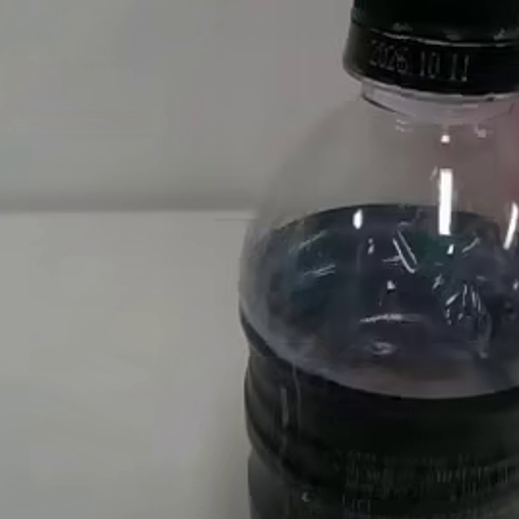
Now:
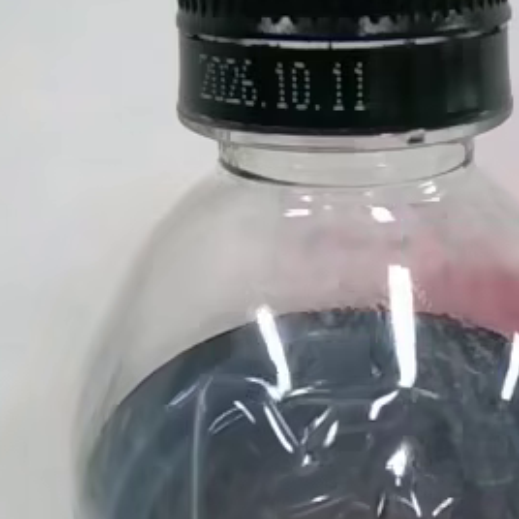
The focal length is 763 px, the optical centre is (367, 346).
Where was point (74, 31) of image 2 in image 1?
out of view
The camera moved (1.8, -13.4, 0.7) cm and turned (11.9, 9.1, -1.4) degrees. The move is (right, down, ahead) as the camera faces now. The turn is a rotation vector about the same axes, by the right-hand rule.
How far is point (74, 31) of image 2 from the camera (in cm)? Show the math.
Same point in image 1: out of view, so can't triangulate
Depth ≈ 30.0 cm
